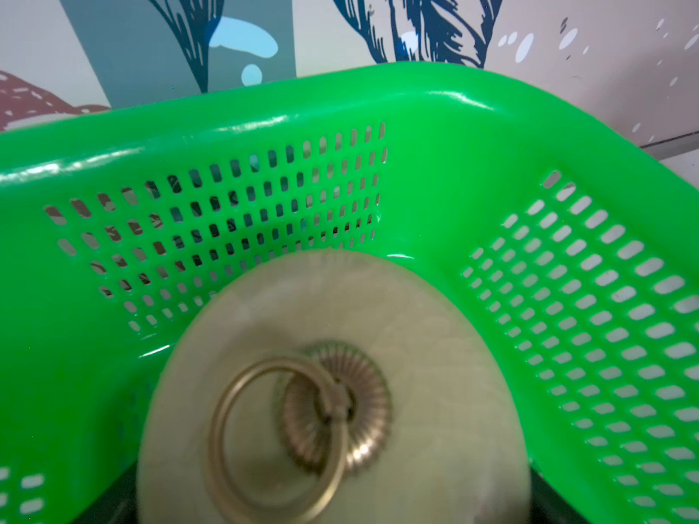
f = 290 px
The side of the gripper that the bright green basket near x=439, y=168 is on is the right.
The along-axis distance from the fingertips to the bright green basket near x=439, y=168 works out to 87mm.
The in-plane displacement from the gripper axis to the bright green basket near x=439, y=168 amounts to 55mm to the right and 59mm up.
